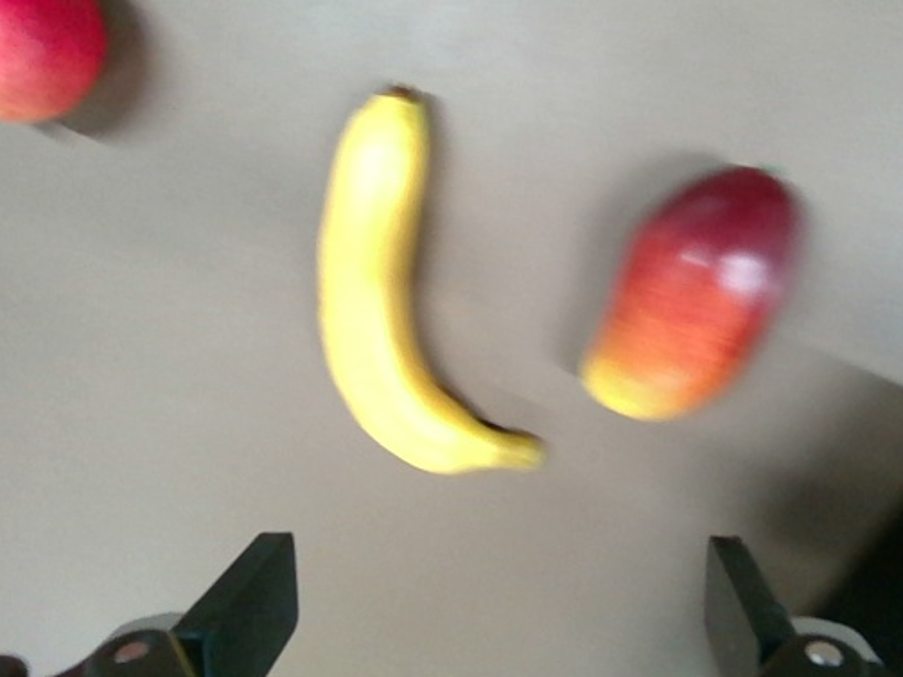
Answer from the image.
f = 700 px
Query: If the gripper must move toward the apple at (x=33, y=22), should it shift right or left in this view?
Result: left
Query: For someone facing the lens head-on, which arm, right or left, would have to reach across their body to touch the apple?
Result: left
